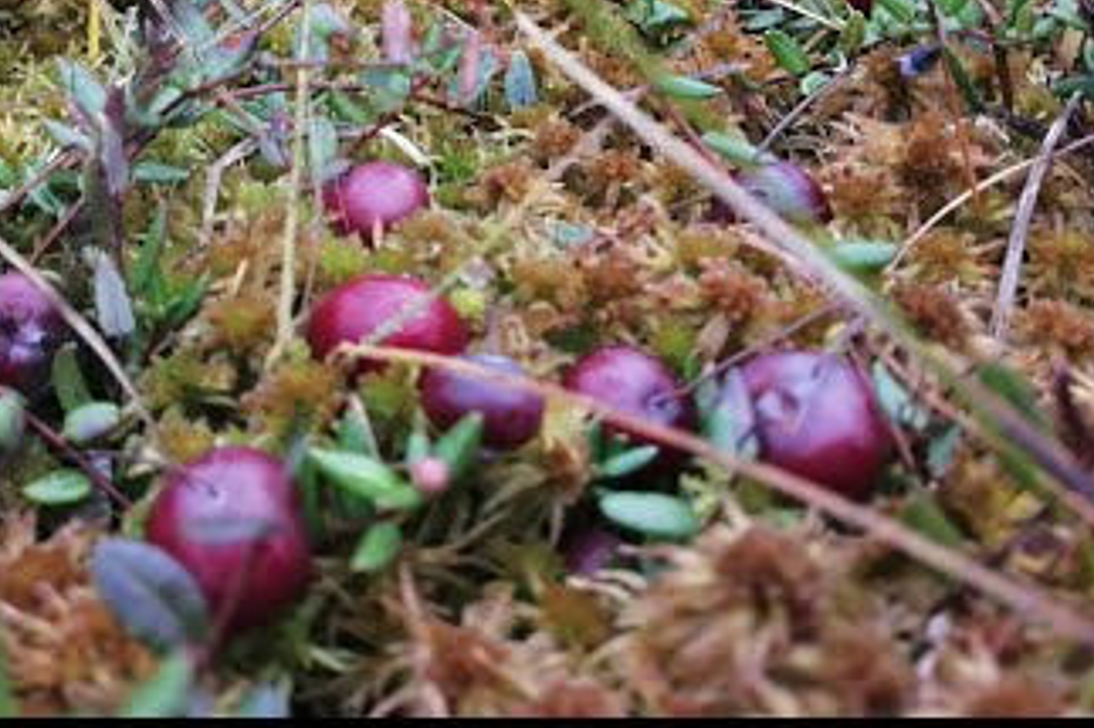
Jaw opening for the red cranberry at (235, 533), in cm? Digits only.
Answer:
1.0
how long the dark purple leaf at (150, 594) is, in cm? Digits only.
Answer:
1.1
I'd like to know the distance between the dark purple leaf at (150, 594) and the dry stick at (848, 516). Answer in cm. Digits only.
Answer:
5.3
The dry stick at (848, 516) is how far from the camera, in cm? Digits only.
Answer:
17.5
